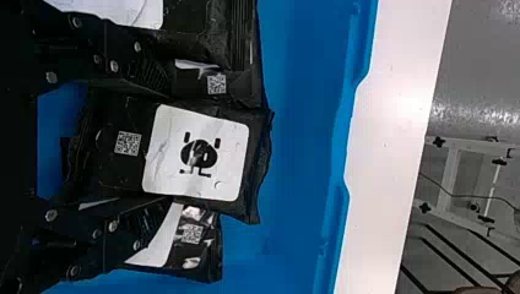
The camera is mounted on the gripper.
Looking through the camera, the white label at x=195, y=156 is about 17 cm away.
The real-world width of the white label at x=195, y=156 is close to 6 cm.
